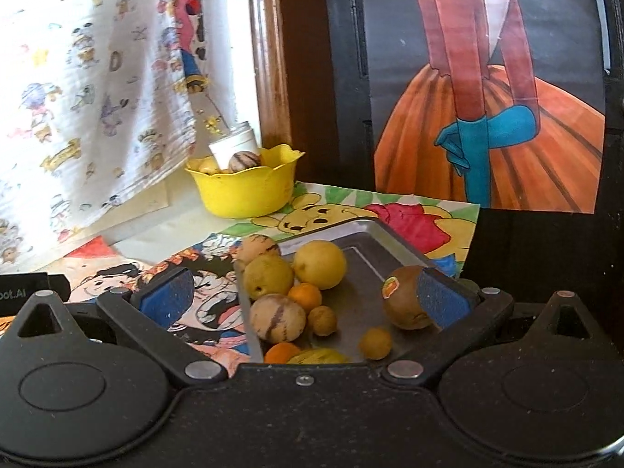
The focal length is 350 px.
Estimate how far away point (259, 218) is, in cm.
61.1
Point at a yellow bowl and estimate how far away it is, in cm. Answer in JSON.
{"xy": [251, 192], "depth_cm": 55.7}
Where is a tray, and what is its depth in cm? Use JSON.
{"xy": [361, 239], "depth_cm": 45.6}
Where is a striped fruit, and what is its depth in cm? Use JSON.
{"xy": [244, 160], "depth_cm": 53.1}
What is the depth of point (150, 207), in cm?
59.9
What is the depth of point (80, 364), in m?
0.049
